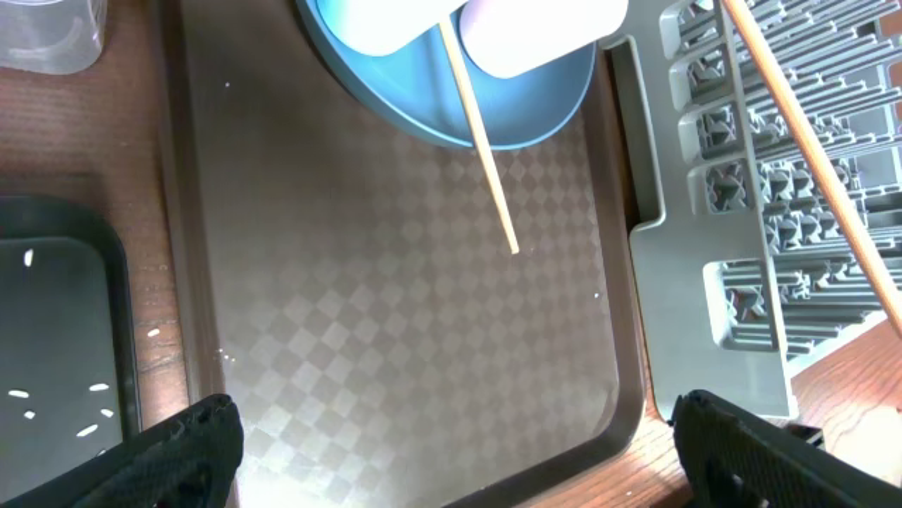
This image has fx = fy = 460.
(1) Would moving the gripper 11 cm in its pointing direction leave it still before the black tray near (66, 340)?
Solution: no
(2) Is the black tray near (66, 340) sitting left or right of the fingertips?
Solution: left
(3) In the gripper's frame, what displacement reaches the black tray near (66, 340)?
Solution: 15.8 cm to the left, 4.1 cm down, 8.0 cm forward
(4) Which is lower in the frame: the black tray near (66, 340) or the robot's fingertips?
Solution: the robot's fingertips
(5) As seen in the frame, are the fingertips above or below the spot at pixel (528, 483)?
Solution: above
